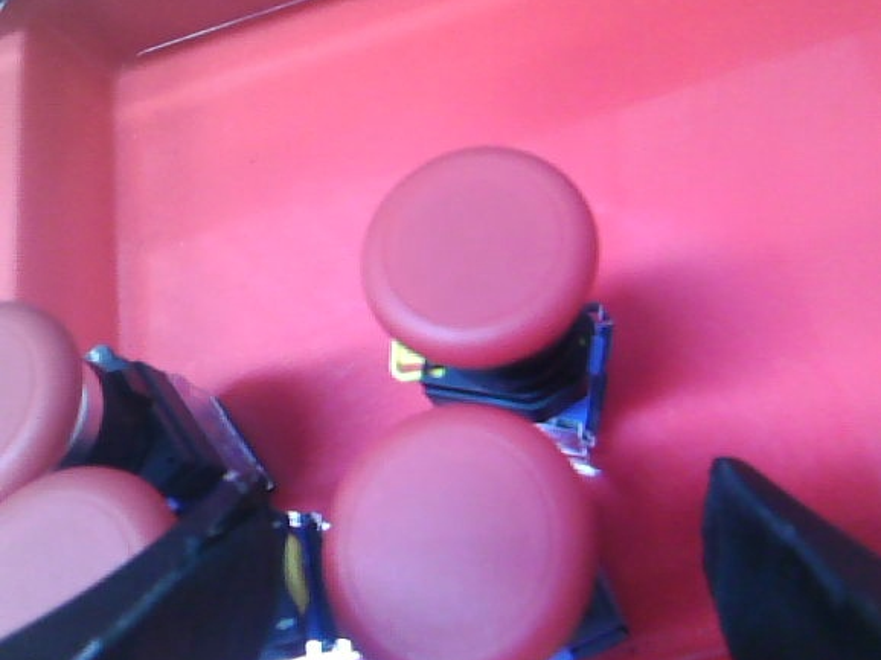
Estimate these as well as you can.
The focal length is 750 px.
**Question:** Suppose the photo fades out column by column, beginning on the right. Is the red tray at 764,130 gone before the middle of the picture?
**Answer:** yes

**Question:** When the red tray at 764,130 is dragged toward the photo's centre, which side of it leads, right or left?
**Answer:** left

